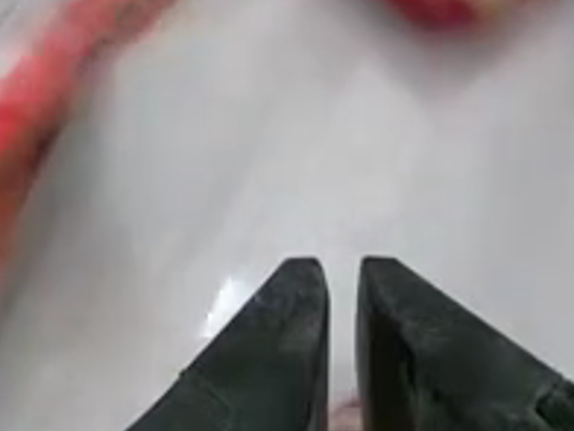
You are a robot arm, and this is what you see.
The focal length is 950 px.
Question: the depth at the surface at x=124, y=63 in inches? Reply in plain English.
Answer: The camera is separated from the surface at x=124, y=63 by 14.0 inches.

Question: Please report the distance between the lens and the surface at x=317, y=16. I need it in inches. Reply in plain English.
Answer: The surface at x=317, y=16 appears at a camera distance of 15.6 inches.

Question: The surface at x=253, y=221 is how far from the camera in inches? Reply in plain English.
Answer: The estimated depth of the surface at x=253, y=221 from the camera is 12.8 inches.

Question: What's the range from the camera to the surface at x=470, y=420 in inches? Reply in plain English.
Answer: In this image, the depth of the surface at x=470, y=420 is roughly 2.7 inches.

Question: From this vantage point, how far off is the surface at x=224, y=277 in inches? Reply in plain English.
Answer: By my estimate, the surface at x=224, y=277 is 12.2 inches from the camera.

